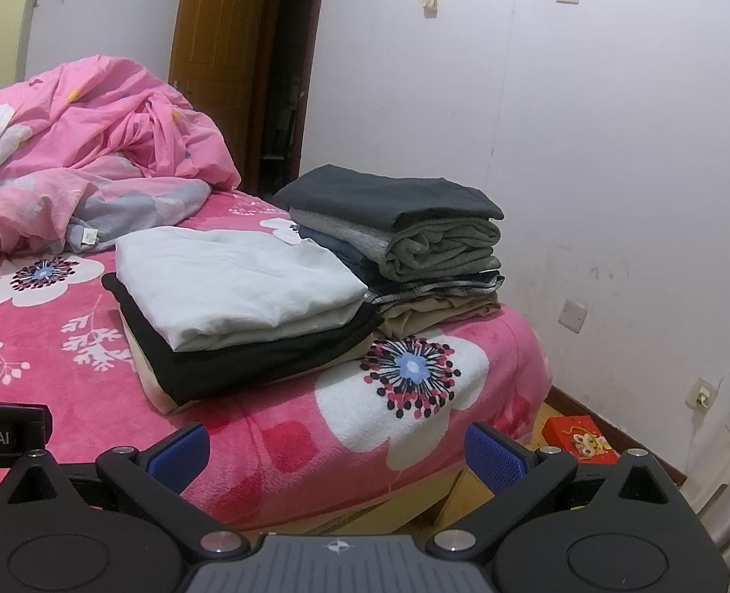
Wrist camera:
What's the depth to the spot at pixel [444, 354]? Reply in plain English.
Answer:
Somewhere near 45.4 cm.
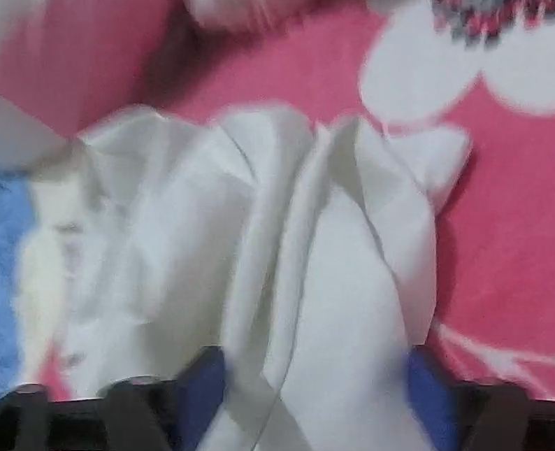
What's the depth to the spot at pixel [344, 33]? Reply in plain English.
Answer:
Somewhere near 34.2 cm.
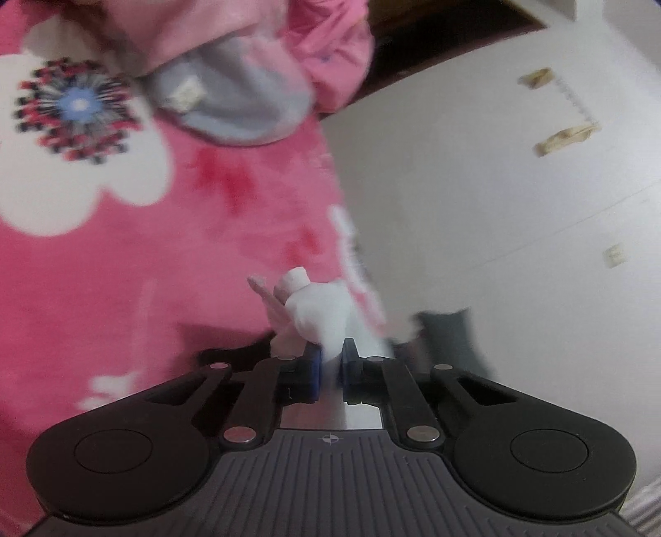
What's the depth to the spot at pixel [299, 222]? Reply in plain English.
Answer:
Somewhere near 44.0 cm.
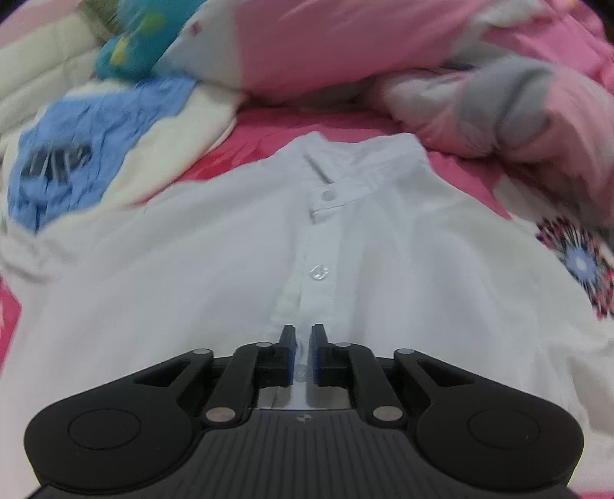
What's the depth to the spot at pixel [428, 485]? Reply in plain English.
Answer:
Somewhere near 3.5 cm.
